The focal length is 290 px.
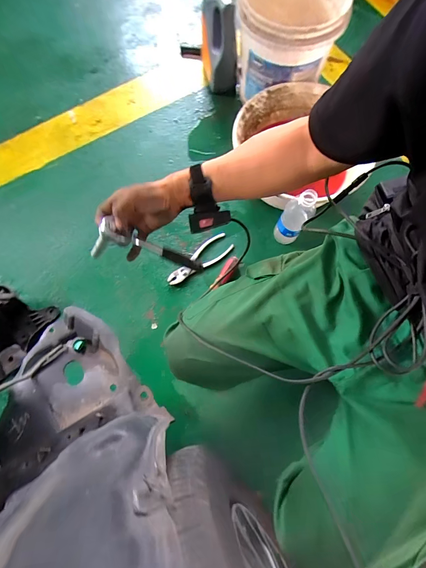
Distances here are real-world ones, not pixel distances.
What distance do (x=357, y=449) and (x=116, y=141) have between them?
91.6 centimetres

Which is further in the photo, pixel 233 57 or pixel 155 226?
pixel 233 57

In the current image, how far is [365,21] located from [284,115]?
1.491 ft

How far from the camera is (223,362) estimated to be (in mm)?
474

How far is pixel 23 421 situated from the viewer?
1.677ft

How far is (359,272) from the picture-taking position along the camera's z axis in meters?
0.413

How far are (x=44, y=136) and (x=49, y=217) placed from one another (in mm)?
253

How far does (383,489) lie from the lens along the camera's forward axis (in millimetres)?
364

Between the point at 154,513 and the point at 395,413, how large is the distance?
337 mm

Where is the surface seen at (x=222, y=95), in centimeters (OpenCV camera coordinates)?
(3.1, -59.2, 92.1)

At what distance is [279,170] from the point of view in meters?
0.422

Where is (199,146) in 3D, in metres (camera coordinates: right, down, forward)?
(-0.039, -0.410, 0.871)

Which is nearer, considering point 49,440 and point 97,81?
point 49,440

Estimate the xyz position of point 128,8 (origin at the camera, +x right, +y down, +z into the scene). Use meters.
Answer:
(-0.292, -0.955, 1.017)

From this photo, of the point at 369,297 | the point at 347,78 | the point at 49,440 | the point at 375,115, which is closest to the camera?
the point at 375,115

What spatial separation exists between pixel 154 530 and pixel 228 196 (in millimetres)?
411

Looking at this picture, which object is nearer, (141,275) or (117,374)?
(117,374)

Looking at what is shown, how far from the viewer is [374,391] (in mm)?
404

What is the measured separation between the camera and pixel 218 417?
0.679 metres

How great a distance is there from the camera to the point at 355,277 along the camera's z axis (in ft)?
1.363

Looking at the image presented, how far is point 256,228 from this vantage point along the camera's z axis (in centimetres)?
76.0

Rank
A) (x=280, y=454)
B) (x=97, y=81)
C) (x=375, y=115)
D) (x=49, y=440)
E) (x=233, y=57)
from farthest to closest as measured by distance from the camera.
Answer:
1. (x=97, y=81)
2. (x=233, y=57)
3. (x=280, y=454)
4. (x=49, y=440)
5. (x=375, y=115)

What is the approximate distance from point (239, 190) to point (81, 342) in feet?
1.313
